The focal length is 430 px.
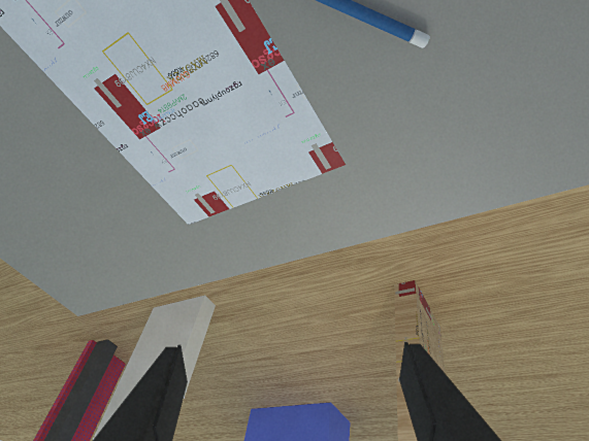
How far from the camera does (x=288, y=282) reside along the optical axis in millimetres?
1711

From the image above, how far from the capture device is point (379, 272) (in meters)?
1.589

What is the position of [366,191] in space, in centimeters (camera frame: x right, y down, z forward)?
(7.4, -3.0, 44.1)

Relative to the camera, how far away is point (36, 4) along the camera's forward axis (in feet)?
1.171

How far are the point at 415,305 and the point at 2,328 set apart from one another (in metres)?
2.274

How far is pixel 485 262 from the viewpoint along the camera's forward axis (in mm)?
1473

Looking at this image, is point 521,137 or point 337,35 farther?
point 521,137

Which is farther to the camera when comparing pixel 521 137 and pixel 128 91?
pixel 128 91

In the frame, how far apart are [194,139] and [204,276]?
22.1 centimetres

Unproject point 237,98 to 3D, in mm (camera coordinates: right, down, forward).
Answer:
(-52, -111, 390)

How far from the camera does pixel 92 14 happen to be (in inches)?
14.03

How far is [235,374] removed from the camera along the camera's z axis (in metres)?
2.329

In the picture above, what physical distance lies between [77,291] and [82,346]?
2.028m

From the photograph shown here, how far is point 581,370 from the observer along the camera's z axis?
181.8 centimetres

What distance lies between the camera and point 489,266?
1.484 m

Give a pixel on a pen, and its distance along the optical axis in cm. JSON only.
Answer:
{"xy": [356, 10], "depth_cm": 31.7}

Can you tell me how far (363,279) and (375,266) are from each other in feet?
0.298
